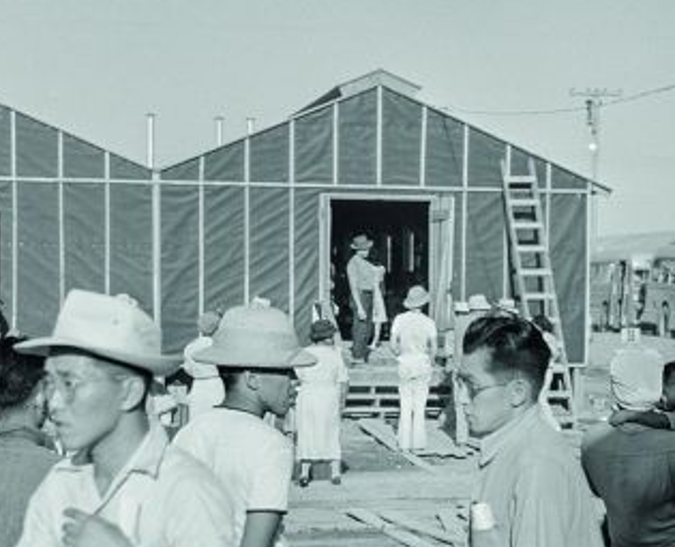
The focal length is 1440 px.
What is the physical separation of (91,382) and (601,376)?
30.2 meters

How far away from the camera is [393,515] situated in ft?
43.9

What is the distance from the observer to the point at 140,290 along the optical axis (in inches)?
871

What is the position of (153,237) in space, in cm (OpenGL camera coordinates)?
(-280, 55, -2210)

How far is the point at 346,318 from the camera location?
2626 cm

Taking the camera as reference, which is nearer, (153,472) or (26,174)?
(153,472)

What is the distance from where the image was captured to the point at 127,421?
353cm

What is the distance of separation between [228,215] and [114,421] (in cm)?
1880

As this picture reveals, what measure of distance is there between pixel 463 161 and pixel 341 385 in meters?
8.26

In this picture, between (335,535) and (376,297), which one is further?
(376,297)

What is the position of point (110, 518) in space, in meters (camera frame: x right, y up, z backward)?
(-0.53, -0.57, -3.37)

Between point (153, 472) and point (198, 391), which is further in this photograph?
point (198, 391)

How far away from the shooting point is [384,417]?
21.6m

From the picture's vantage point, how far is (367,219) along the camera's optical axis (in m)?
28.6

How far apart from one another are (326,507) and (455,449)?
4.45 m

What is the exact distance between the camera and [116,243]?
22.1m

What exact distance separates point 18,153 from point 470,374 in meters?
18.6

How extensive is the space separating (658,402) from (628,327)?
144 ft

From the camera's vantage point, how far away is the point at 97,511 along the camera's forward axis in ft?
11.1

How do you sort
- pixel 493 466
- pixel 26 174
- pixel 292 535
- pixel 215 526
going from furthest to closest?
1. pixel 26 174
2. pixel 292 535
3. pixel 493 466
4. pixel 215 526

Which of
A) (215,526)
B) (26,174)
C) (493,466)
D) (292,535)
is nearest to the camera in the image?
(215,526)

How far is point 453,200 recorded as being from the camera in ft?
74.2

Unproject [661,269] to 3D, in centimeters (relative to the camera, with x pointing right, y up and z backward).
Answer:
(1147, 16, -5078)
